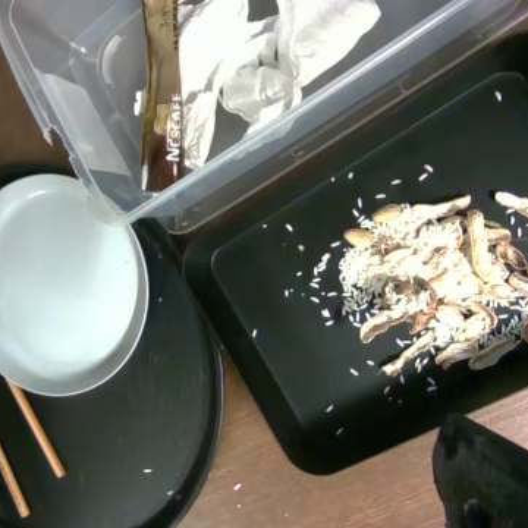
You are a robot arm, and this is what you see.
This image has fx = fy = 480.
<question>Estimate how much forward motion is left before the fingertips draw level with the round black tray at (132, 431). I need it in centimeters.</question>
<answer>roughly 23.3 cm</answer>
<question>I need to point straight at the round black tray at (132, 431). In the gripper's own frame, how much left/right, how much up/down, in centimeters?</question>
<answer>6.3 cm to the left and 22.4 cm down</answer>
